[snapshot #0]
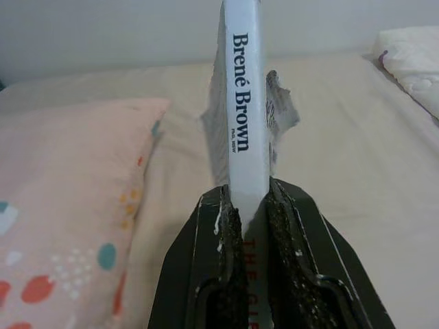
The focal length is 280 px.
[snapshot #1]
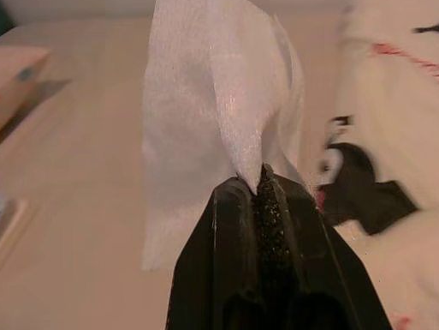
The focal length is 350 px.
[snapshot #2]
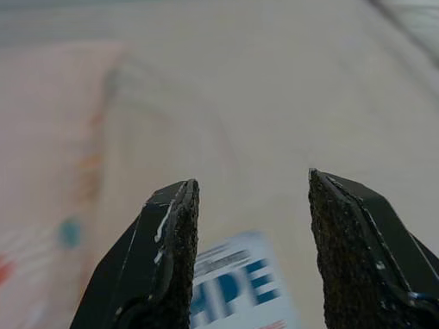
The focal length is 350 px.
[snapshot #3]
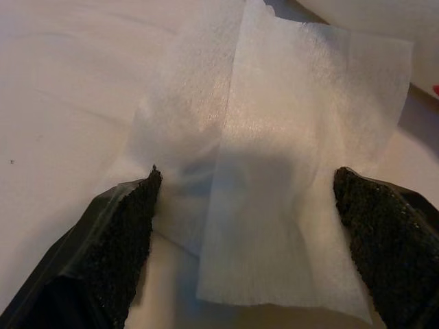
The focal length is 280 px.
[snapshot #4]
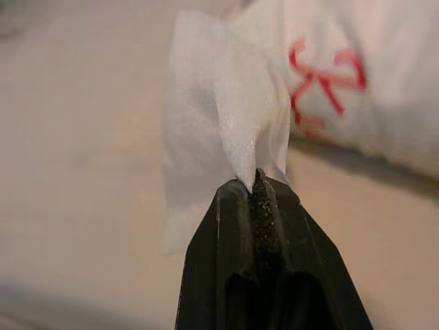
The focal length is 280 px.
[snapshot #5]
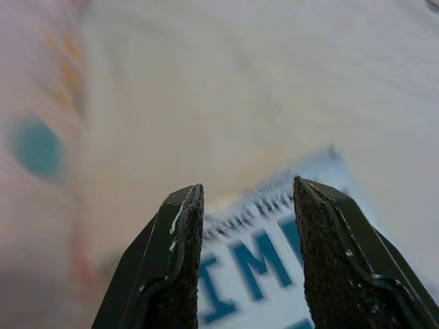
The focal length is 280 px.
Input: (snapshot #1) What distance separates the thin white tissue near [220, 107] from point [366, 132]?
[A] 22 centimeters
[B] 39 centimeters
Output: B
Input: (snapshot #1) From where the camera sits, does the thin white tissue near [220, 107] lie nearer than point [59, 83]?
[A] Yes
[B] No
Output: A
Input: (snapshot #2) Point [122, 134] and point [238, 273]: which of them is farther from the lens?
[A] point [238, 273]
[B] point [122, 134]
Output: B
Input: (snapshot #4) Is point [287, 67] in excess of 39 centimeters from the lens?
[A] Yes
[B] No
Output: B
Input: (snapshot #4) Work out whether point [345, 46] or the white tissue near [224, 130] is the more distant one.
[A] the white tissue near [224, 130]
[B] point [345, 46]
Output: B
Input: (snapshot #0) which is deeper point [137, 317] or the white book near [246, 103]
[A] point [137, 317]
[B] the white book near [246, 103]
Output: A
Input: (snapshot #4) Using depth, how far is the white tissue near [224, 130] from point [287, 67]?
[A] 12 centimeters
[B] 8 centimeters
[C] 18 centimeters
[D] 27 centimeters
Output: B
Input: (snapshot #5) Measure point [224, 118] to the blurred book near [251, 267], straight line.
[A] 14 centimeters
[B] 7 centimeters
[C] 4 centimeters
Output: A
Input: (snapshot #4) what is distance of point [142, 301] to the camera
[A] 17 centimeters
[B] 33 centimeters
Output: A
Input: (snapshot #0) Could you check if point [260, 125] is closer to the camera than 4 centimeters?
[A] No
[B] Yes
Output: A
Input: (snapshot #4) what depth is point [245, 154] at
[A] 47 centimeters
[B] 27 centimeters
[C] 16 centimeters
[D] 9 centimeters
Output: D
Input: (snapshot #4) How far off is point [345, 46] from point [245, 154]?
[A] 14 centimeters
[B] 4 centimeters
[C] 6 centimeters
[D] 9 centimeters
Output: D
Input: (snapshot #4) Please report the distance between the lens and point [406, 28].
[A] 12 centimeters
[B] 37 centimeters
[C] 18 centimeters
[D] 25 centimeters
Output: A
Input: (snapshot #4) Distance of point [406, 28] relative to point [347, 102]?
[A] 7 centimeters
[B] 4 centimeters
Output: B
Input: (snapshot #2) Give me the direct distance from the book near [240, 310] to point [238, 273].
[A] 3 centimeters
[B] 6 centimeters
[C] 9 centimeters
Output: A
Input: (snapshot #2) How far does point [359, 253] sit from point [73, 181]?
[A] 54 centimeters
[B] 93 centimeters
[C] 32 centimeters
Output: C
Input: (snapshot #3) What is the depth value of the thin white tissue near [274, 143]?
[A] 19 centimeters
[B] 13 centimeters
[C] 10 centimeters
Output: C
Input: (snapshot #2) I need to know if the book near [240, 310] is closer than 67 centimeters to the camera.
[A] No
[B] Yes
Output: B
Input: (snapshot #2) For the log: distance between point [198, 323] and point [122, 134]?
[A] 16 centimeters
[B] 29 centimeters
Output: B
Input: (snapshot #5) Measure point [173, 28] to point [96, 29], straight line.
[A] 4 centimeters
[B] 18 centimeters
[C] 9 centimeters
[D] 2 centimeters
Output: C
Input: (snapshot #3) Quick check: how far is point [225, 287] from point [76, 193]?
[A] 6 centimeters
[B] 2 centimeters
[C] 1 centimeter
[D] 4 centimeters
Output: A
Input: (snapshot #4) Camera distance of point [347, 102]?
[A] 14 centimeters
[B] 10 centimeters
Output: A
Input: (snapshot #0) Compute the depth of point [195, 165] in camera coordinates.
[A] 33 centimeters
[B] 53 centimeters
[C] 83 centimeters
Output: B
